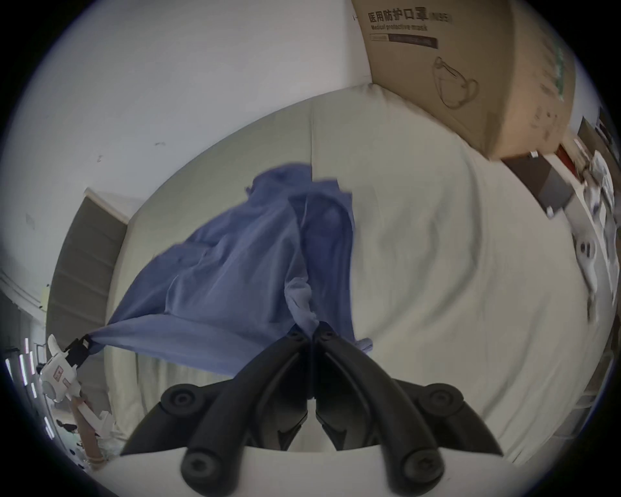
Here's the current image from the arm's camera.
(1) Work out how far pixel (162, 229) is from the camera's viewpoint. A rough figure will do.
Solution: Approx. 45 cm
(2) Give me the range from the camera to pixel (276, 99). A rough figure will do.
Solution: Approx. 55 cm
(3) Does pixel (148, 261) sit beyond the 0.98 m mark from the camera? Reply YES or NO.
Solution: NO
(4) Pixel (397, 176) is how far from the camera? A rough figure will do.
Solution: Approx. 26 cm
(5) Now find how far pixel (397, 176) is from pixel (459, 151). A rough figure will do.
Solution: Approx. 17 cm
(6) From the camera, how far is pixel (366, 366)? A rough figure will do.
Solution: Approx. 6 cm
